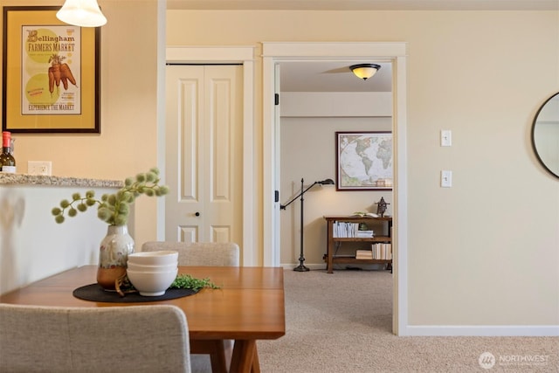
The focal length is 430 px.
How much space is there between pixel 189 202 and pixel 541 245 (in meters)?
2.40

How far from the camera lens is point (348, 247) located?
5.66 metres

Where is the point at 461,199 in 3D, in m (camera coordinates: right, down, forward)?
(1.21, 0.09, 2.89)

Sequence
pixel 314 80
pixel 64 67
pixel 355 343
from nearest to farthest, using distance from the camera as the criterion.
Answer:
1. pixel 64 67
2. pixel 355 343
3. pixel 314 80

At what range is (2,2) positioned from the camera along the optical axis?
7.20ft

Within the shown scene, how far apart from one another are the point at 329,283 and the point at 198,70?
274cm

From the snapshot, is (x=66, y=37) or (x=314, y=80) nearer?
(x=66, y=37)

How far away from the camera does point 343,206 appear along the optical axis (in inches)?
224

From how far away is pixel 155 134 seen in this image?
87.7 inches

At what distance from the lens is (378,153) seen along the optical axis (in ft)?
18.6

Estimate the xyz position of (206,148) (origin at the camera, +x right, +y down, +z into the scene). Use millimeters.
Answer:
(-510, -263, 3035)

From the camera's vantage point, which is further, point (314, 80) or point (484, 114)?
point (314, 80)

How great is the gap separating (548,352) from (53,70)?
10.5 ft

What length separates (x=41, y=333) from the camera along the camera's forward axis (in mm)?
758

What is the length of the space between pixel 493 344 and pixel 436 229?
0.79m

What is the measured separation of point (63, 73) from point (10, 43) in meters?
0.30

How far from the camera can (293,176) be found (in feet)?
18.8

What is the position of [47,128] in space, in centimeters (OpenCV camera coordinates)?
(-117, -29, 219)

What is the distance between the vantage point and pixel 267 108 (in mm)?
2895

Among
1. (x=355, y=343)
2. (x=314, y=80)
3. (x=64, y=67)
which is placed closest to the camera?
(x=64, y=67)

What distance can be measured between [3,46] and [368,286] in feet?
12.3

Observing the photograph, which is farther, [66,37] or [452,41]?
[452,41]

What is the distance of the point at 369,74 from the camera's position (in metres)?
4.28
